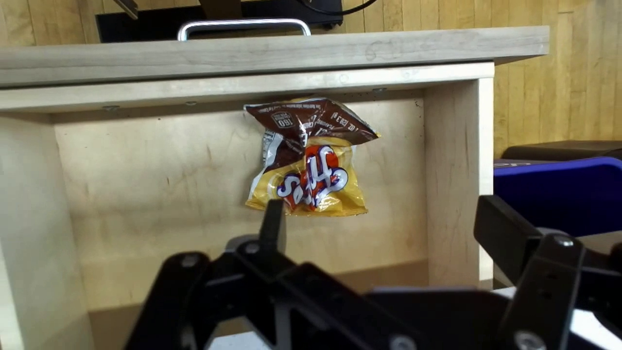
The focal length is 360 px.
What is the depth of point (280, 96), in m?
0.290
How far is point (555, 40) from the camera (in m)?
1.057
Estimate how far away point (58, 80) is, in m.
0.214
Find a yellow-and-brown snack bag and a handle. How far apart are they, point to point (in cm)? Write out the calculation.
Yellow-and-brown snack bag: pixel (316, 130), depth ≈ 30.1 cm
Handle: pixel (191, 27), depth ≈ 29.6 cm
Difference in the image plane ≈ 13.4 cm
Depth difference = 30.1 - 29.6 = 0.5 cm
Distance = √(difference in the image plane² + depth difference²) = √(13.4² + 0.5²) = 13.4 cm
